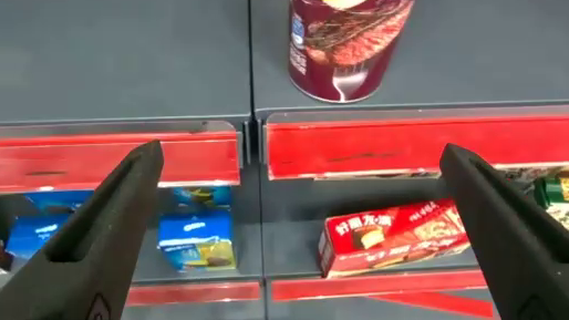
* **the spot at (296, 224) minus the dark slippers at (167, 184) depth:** not in this picture
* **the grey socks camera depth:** no grey socks visible
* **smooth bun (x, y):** no smooth bun visible
* **measured depth of the maroon can:** 19.0cm
